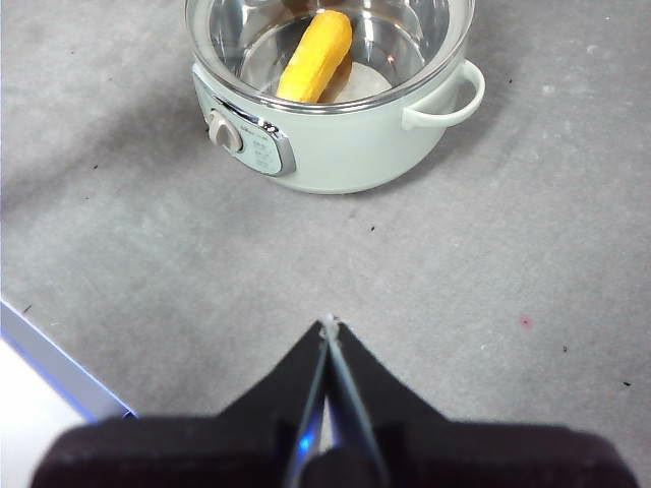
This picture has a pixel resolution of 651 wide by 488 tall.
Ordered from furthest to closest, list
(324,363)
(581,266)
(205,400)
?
1. (581,266)
2. (205,400)
3. (324,363)

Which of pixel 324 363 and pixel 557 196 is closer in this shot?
pixel 324 363

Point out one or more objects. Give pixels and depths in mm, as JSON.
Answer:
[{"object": "corn", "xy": [314, 52], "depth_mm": 420}, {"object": "pot", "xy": [336, 143], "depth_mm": 369}]

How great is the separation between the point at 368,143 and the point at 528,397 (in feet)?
0.802

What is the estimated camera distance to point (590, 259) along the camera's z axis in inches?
16.57

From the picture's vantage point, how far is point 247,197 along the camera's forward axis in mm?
468

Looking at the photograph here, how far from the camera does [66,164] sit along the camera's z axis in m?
0.494

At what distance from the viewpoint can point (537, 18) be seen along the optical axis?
1.805ft

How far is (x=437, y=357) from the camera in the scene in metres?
0.392

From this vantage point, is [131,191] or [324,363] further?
[131,191]

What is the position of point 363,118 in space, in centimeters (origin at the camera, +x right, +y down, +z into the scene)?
(2.3, -9.4, 34.8)

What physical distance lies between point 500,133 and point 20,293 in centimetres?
50.1

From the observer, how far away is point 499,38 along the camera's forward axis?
1.772 ft

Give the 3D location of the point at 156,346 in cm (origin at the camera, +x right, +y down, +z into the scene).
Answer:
(-15.7, 9.2, 40.8)

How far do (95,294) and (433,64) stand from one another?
0.361m

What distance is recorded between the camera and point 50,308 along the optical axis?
0.427 meters

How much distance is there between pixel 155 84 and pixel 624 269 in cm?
52.8

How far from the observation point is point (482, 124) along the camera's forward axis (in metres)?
0.491
